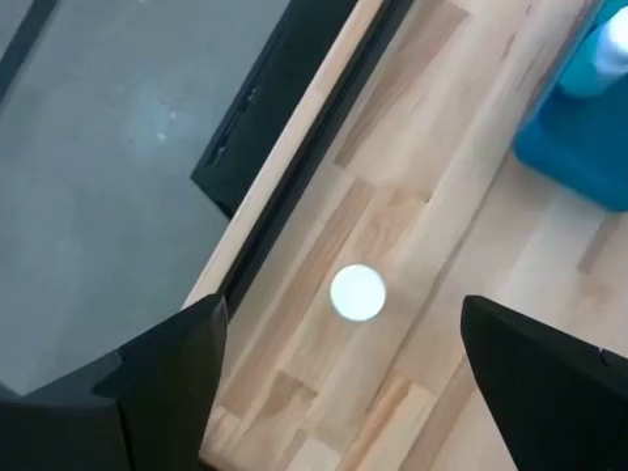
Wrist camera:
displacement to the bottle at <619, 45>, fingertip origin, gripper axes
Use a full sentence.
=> Expressed in the hand's own frame, the displacement to the bottle at <619, 45> is 201 mm to the right, 83 mm up and 217 mm forward.
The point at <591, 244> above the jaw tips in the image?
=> Yes.
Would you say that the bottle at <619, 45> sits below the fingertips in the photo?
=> No.
